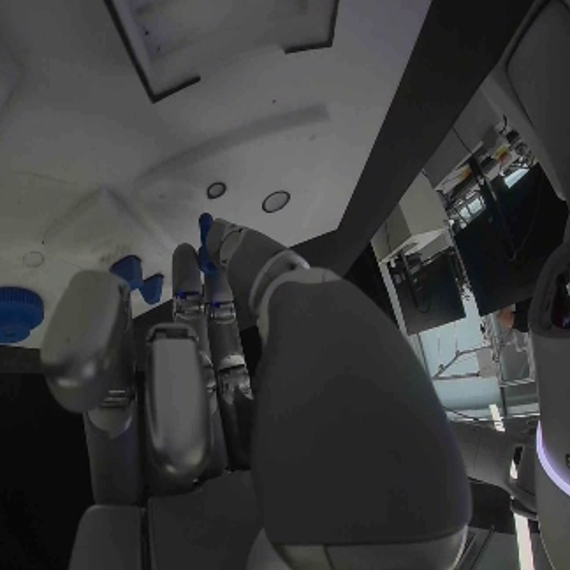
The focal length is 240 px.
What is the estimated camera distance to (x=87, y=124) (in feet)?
0.227

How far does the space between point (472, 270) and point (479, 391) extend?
110.93 inches

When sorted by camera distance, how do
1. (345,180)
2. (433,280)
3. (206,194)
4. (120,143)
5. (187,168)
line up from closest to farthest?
1. (120,143)
2. (187,168)
3. (206,194)
4. (345,180)
5. (433,280)

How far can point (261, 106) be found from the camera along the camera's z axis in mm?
108

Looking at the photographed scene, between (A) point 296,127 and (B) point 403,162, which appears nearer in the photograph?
(A) point 296,127

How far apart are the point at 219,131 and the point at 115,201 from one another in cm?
6.4

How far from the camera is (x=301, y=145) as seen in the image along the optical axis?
13.7 cm

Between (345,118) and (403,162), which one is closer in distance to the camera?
(345,118)

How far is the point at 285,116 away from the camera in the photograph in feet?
0.385

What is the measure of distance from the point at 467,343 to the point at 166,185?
13.079 feet

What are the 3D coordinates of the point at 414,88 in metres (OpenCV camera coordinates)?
(0.086, -0.107, 0.129)

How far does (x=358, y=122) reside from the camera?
14.1 centimetres

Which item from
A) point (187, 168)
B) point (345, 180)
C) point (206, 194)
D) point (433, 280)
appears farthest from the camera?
point (433, 280)

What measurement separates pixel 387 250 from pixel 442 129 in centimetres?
153.1

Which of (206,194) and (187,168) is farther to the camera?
(206,194)

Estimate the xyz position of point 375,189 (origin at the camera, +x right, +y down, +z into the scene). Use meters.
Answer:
(0.096, -0.083, 0.239)

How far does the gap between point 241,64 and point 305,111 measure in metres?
0.044

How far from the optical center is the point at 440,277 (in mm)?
1453

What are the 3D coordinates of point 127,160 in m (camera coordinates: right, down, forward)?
(-0.074, -0.051, 0.095)

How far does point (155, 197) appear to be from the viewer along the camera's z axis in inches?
4.73

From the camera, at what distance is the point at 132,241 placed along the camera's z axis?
139 millimetres

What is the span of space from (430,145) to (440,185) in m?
0.958

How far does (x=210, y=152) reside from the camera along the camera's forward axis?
114 mm
